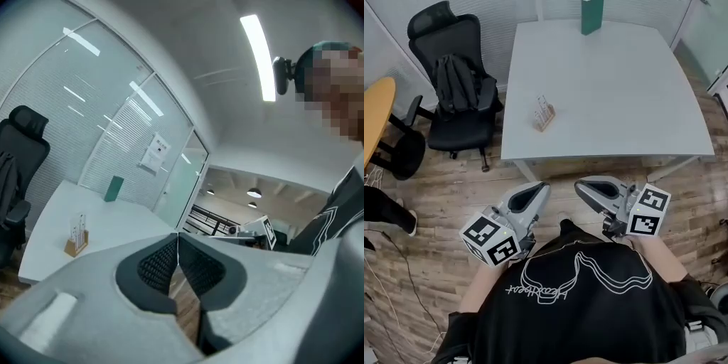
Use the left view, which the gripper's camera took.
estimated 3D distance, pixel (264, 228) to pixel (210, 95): 2.78 m
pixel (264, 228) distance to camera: 0.18 m
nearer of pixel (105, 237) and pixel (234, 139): pixel (105, 237)
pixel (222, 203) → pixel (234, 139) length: 3.53 m
